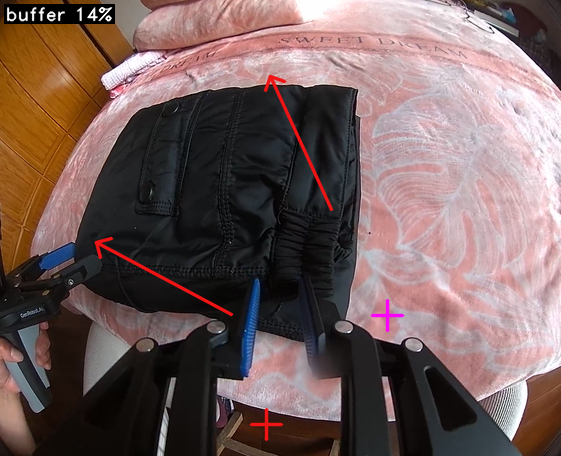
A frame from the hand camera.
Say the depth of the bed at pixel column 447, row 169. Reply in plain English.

Seen from the camera, the bed at pixel column 447, row 169 lies at a depth of 19.0 centimetres.

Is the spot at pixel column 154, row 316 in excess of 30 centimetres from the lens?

no

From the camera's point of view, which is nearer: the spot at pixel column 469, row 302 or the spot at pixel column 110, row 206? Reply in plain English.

Of the two, the spot at pixel column 469, row 302 and the spot at pixel column 110, row 206, the one nearest the camera is the spot at pixel column 469, row 302.

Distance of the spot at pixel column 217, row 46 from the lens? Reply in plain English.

The distance between the lens and the spot at pixel column 217, row 46 is 47.3 centimetres.

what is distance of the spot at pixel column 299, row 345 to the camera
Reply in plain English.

The spot at pixel column 299, row 345 lies at roughly 16.0 centimetres from the camera.

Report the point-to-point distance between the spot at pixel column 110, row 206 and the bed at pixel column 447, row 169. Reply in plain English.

Going straight from the spot at pixel column 110, row 206 to the bed at pixel column 447, row 169 covers 34.0 centimetres.

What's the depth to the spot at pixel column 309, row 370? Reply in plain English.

Looking through the camera, the spot at pixel column 309, row 370 is about 14.8 centimetres away.

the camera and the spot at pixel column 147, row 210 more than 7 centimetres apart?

yes

